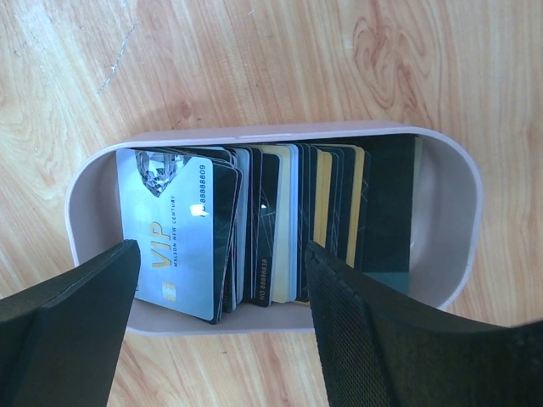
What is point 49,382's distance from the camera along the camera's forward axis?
0.07 m

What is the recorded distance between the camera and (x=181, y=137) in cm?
15.6

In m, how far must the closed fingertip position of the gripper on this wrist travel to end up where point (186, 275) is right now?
0.04

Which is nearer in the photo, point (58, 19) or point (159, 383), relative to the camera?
point (58, 19)

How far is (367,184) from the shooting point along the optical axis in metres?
0.18

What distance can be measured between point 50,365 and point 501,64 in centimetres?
22.7

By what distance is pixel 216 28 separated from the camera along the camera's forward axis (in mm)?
178

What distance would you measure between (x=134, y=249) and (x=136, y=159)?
0.174 feet

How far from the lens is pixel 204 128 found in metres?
0.18

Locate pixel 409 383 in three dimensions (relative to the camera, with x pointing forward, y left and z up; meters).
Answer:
(0.061, -0.022, -0.029)

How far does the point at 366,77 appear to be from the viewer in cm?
19.1

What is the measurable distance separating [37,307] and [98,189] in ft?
0.39

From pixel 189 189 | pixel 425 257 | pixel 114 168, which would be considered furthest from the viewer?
pixel 425 257

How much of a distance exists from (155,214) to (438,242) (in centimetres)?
14.6

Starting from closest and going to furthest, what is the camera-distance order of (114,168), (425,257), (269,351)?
(114,168) < (425,257) < (269,351)

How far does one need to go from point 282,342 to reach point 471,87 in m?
0.18

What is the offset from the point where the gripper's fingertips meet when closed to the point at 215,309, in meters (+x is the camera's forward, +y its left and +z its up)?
(0.035, 0.006, -0.035)

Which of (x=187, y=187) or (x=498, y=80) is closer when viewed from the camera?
(x=187, y=187)

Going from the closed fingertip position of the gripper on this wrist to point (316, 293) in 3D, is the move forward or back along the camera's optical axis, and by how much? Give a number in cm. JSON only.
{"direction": "back", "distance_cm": 2.5}

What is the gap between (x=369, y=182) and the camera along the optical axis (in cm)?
18.2

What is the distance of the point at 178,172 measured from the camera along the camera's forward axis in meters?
0.16

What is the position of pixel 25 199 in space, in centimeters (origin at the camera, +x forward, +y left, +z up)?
(20.0, 14.5, 0.2)

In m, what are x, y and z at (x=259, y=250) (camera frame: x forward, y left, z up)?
(0.186, 0.007, -0.024)

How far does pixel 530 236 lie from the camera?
227 mm

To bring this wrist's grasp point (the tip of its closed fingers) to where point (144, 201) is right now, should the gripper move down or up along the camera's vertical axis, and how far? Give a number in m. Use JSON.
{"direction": "up", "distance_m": 0.020}

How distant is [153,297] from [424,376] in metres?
0.16

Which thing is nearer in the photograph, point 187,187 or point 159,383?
point 187,187
